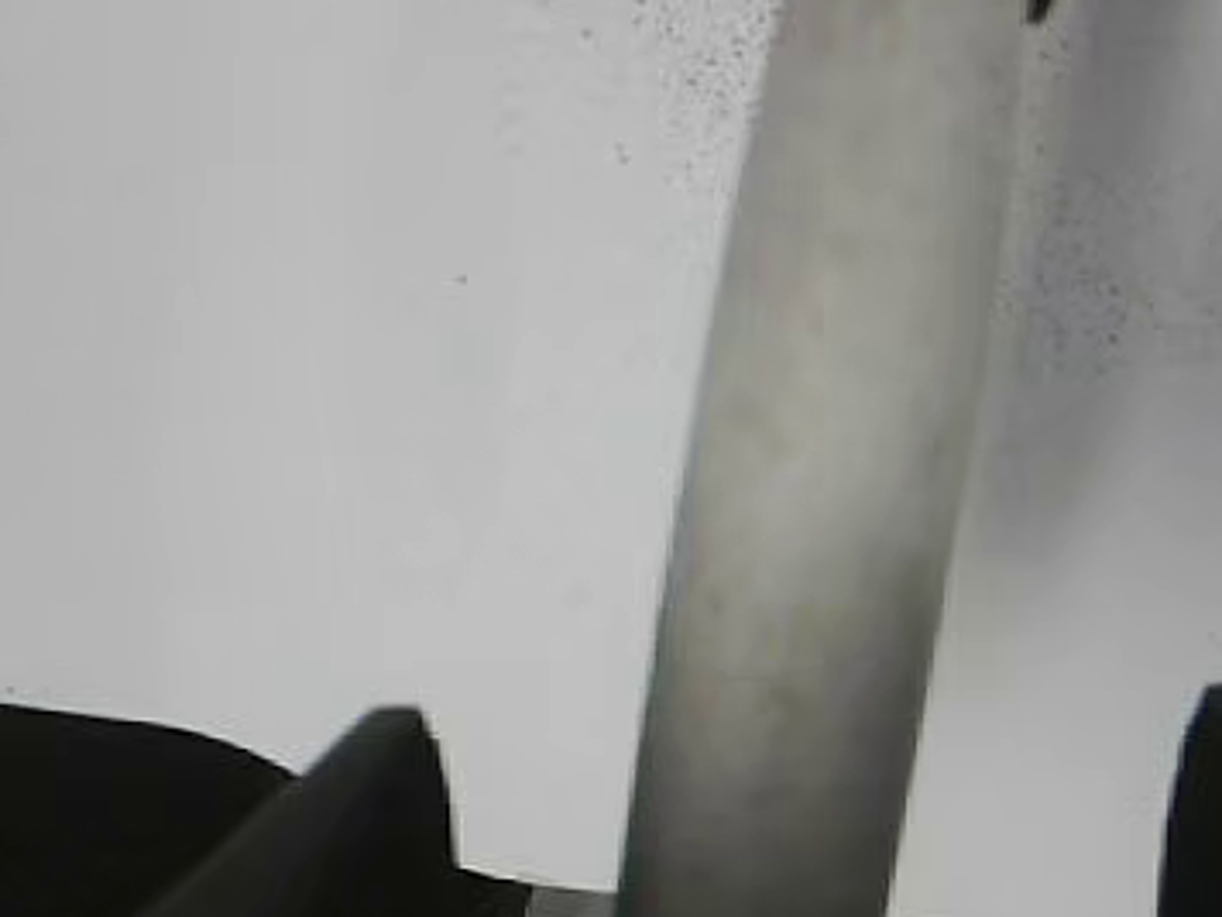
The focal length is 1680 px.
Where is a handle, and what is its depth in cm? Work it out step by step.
Pixel: (804, 410)
Endpoints: (682, 494), (953, 538)
Apparent span = √((953 - 682)² + (538 - 494)²) = 275 px
Actual span ≈ 1.7 cm
Distance from the camera = focal length × actual span / apparent span = 1680 × 1.7 / 275 = 10.4 cm
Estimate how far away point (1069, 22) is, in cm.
22.8
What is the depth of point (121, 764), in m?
0.311
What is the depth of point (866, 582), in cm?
10.2
